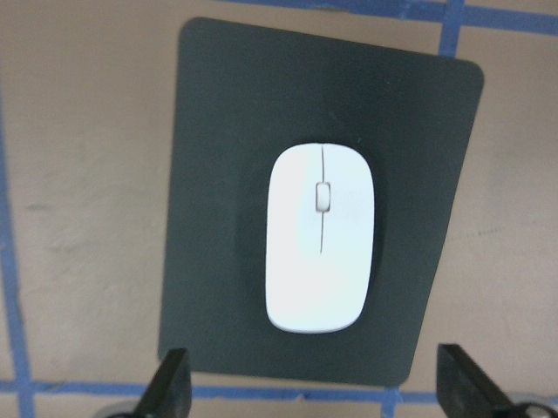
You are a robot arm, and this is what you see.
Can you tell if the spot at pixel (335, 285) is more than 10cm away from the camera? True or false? True.
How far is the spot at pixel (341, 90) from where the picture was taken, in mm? That's 218mm.
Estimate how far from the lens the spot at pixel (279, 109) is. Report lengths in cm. 21.9cm or so.
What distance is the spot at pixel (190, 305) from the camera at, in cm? It's 24.5cm away.
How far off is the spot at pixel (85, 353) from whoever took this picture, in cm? The depth is 24.9cm.
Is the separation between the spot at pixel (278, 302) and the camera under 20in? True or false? True.
